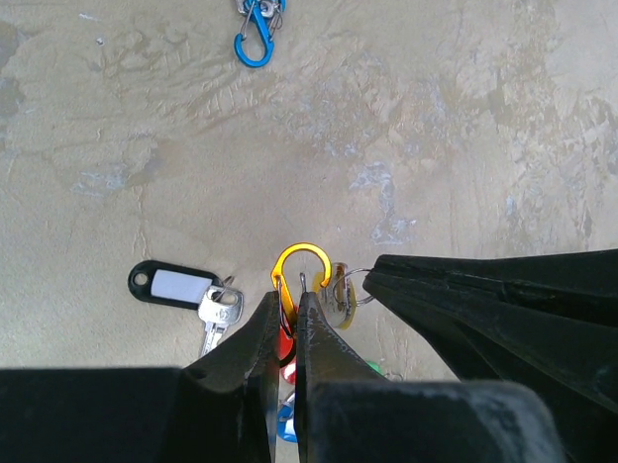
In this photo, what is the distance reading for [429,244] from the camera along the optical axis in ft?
0.89

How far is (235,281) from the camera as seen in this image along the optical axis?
218 millimetres

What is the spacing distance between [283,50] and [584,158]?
0.940 feet

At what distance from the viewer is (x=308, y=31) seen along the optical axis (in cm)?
24.1

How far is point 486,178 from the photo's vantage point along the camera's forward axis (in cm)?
29.3

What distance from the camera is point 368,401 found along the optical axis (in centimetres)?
3.1

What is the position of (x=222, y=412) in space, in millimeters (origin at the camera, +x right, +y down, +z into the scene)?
(-10, 21, 44)

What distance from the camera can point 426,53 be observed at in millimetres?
276

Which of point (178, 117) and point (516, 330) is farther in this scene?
point (178, 117)

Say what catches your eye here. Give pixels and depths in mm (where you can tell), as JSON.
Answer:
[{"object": "orange clip", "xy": [303, 248]}, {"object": "blue clip", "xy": [256, 45], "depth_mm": 228}, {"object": "black-tag key", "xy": [175, 285], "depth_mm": 204}, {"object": "yellow tag", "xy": [341, 302]}, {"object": "small ring", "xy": [355, 273]}]

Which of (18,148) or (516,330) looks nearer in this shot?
(516,330)

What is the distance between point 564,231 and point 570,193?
35 mm

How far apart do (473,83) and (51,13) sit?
0.27 metres

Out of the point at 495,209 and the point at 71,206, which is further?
the point at 495,209

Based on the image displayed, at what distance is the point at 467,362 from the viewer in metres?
0.12

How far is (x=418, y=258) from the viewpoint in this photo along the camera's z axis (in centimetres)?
12.4

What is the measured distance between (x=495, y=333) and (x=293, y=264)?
149mm

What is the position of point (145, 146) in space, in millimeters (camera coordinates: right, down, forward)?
(-86, -44, 203)
